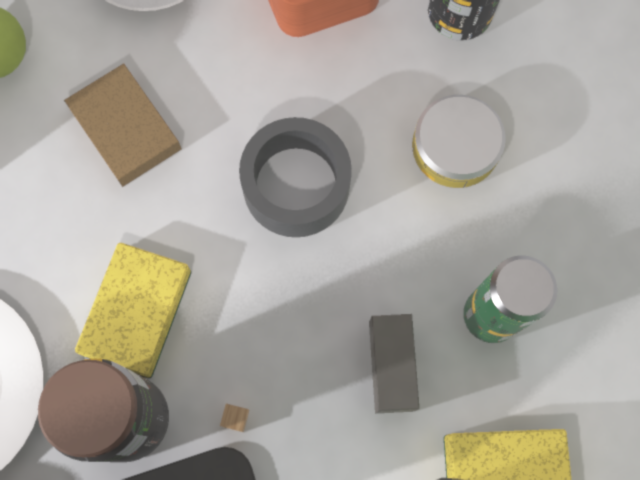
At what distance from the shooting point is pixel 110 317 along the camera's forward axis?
792 mm

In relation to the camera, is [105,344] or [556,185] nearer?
[105,344]

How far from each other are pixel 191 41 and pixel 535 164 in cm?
36.1

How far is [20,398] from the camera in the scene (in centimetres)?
78.8

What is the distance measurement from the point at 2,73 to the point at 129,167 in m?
0.15

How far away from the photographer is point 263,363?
31.88 inches

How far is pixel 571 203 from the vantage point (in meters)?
0.85

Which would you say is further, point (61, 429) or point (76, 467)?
point (76, 467)

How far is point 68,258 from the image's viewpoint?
0.83 meters

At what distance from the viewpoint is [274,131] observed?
2.672ft

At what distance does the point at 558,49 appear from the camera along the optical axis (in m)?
0.89

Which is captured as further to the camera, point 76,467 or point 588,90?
point 588,90

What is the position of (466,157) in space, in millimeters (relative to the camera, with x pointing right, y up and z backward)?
(136, 77, -824)

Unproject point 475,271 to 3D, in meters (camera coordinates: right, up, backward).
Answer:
(0.146, -0.030, -0.833)

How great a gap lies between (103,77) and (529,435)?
513 mm

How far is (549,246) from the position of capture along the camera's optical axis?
840 millimetres

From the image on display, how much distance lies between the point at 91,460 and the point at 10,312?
20.6 cm
